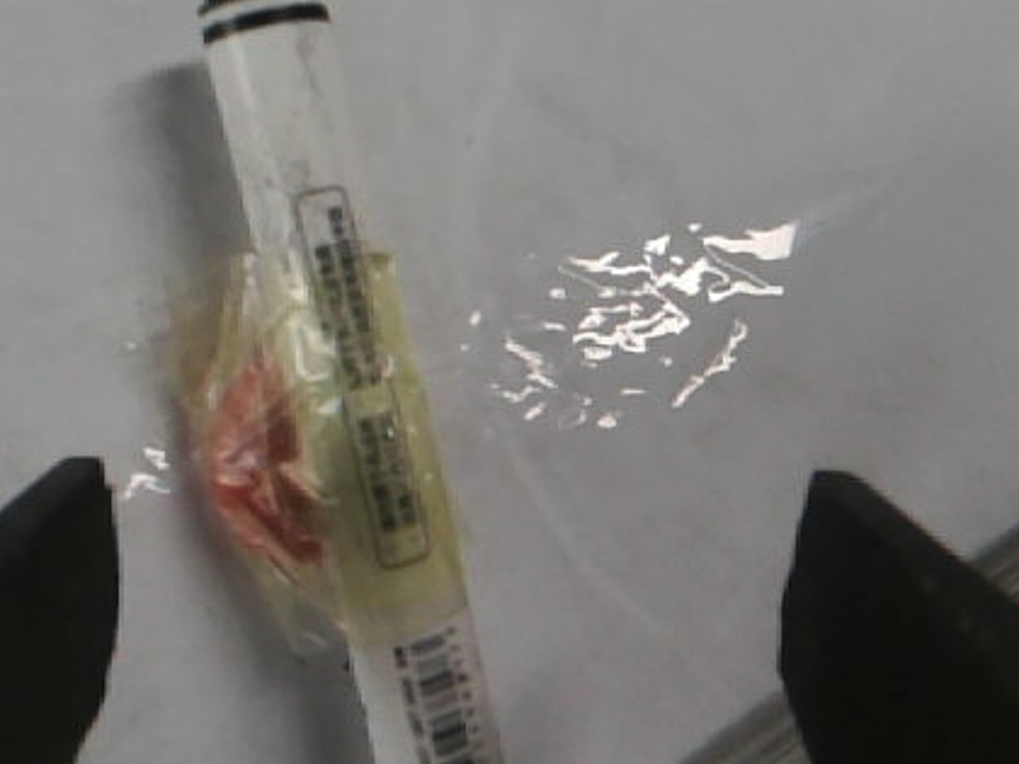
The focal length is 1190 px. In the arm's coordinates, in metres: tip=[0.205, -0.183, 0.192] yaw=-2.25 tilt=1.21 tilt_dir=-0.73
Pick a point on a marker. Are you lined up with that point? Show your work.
Marker: at (336, 406)
Spot straight below the gripper: (416, 683)
Gap right in the picture ≈ -0.014 m
Gap up in the picture ≈ 0.020 m
Picture right, in the arm's axes = (cos(yaw), sin(yaw)) = (cos(-2.25), sin(-2.25)) = (-0.628, -0.778)
Picture up, in the arm's axes = (-sin(yaw), cos(yaw)) = (0.778, -0.628)
Move = gap right * picture right + gap up * picture up = -0.014 * (-0.628, -0.778) + 0.020 * (0.778, -0.628) = (0.024, -0.002) m
Goal = tip + move = (0.205, -0.183) + (0.024, -0.002) = (0.229, -0.185) m
Distance to move = sqrt(0.024^2 + (-0.002)^2) = 0.024 m
Lined up (within 0.02 m)? 0.024 >= 0.02, so no
